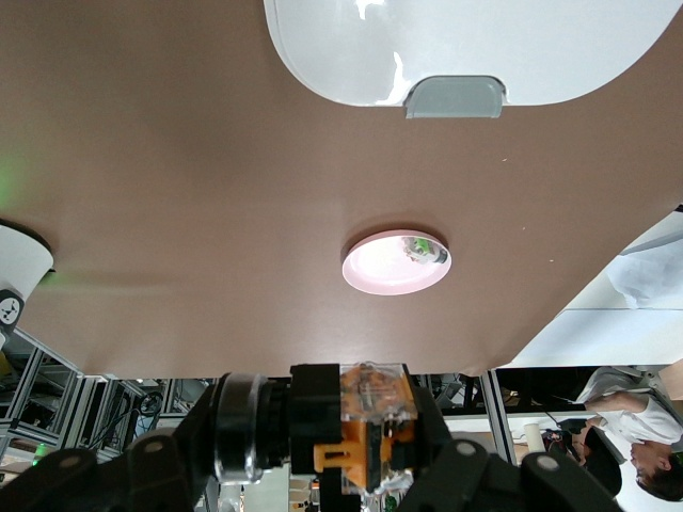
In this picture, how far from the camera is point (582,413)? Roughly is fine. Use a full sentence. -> The distance from the camera to point (582,413) is 194 centimeters.
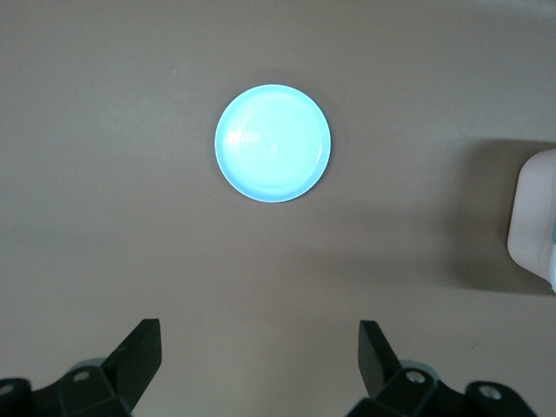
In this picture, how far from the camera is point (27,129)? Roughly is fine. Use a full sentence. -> The distance from the camera to point (27,129) is 56 centimeters.
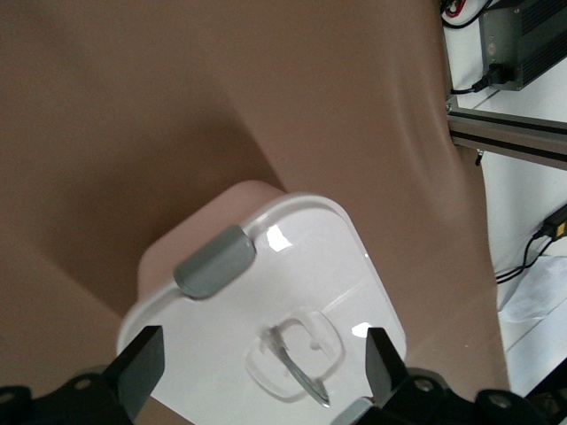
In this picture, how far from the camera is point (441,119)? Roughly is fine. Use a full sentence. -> The distance from the camera to point (441,119) is 52 centimeters.
